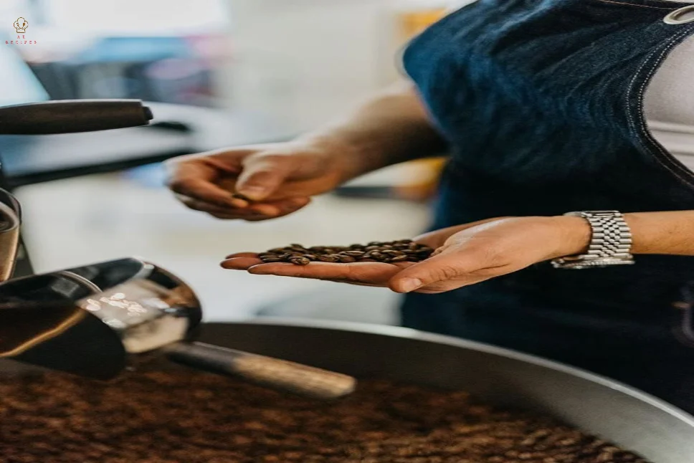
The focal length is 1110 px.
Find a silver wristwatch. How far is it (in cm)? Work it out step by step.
Pixel: (601, 242)
Edges: (556, 268), (626, 223)
Apparent span = sqrt((626 - 556)^2 + (268 - 223)^2) = 83 px
Real span: about 4.4 cm
Depth = focal length * real span / apparent span = 1110 * 4.4 / 83 = 58.8 cm
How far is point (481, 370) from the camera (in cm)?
68.1
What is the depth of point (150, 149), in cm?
74.0
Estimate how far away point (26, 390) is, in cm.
70.3
